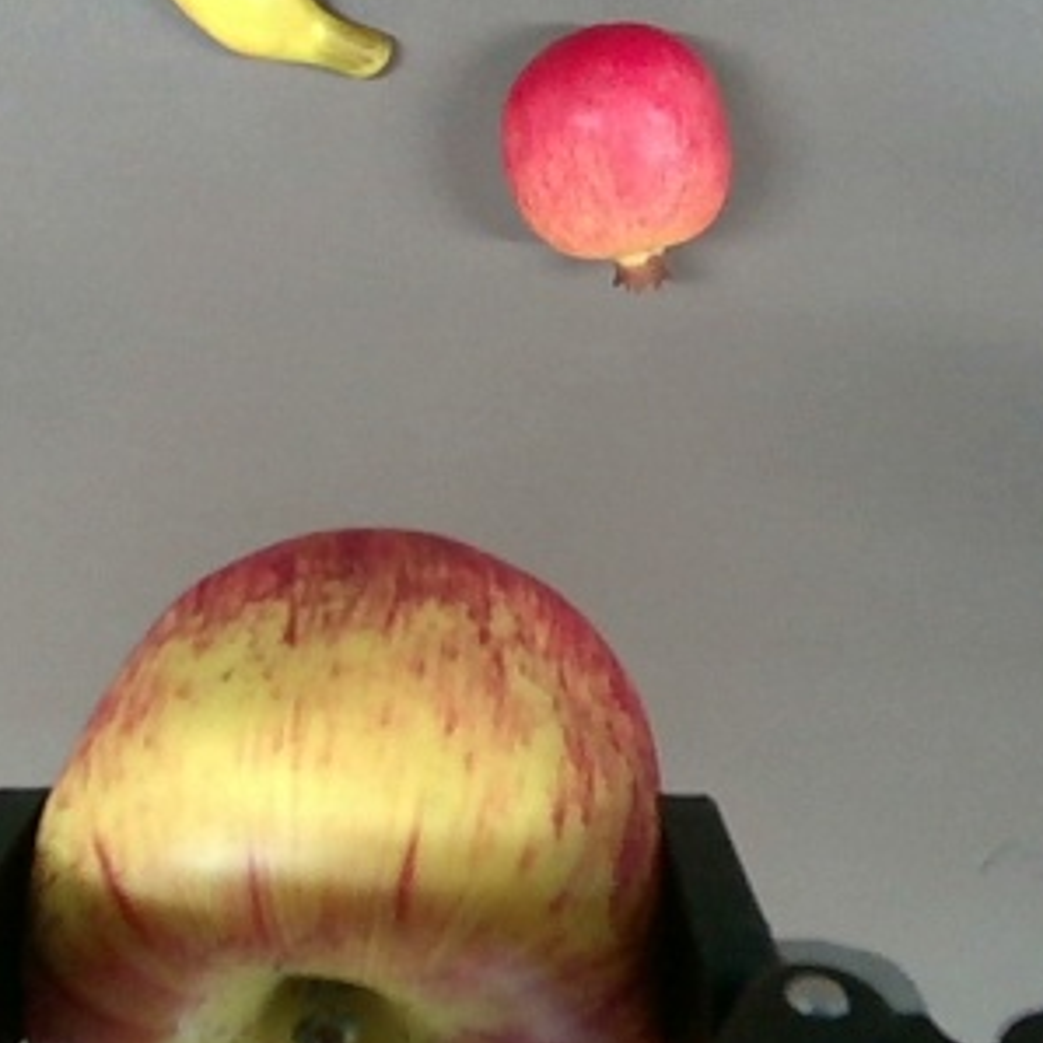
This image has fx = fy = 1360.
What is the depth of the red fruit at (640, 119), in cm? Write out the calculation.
Physical size: about 7.4 cm
Edge pixels: (539, 236), (695, 56)
Size in the image = sqrt((695 - 539)^2 + (236 - 56)^2) = 238 px
Distance = focal length * physical size / size in the image = 1360 * 7.4 / 238 = 42.3 cm
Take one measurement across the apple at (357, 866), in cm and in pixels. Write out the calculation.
Physical size: about 6.2 cm
Edge pixels: (36, 866), (656, 866)
Size in the image = 656 - 36 = 620 px
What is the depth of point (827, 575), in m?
0.527
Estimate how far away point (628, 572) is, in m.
0.535
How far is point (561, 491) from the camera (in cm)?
52.8
